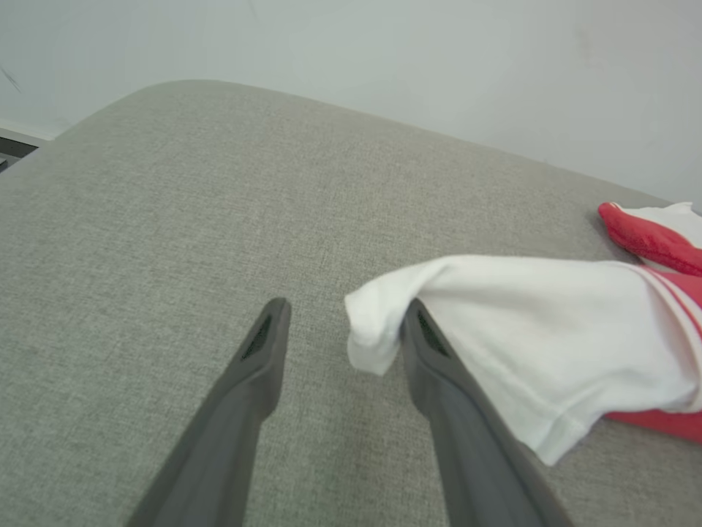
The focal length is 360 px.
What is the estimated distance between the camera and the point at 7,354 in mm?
126

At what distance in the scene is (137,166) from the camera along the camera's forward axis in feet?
0.70

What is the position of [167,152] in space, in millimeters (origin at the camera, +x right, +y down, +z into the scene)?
(-119, -72, 226)

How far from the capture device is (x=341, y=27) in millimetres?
448

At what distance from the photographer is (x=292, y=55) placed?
0.48 meters

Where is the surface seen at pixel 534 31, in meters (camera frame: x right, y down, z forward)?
(0.216, -0.274, 0.420)

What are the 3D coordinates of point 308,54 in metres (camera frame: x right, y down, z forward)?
(-0.057, -0.281, 0.475)

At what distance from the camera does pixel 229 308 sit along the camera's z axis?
0.495ft

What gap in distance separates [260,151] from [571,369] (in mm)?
211

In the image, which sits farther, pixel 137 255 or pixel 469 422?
pixel 137 255

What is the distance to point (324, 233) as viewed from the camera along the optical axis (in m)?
0.19

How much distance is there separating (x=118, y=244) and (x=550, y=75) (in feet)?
1.68

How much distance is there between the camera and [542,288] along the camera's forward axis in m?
0.11

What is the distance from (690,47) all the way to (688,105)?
74 mm

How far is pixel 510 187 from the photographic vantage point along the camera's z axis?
0.27m

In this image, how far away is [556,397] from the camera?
113 mm

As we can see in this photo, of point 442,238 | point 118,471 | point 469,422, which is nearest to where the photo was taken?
point 469,422

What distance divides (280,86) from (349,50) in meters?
0.11

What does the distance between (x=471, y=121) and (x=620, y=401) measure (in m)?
0.47

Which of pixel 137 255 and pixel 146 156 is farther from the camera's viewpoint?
pixel 146 156

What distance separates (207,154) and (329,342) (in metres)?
0.16

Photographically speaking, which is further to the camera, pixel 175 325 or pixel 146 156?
pixel 146 156

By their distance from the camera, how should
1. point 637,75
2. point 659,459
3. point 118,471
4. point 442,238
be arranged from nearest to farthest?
1. point 118,471
2. point 659,459
3. point 442,238
4. point 637,75
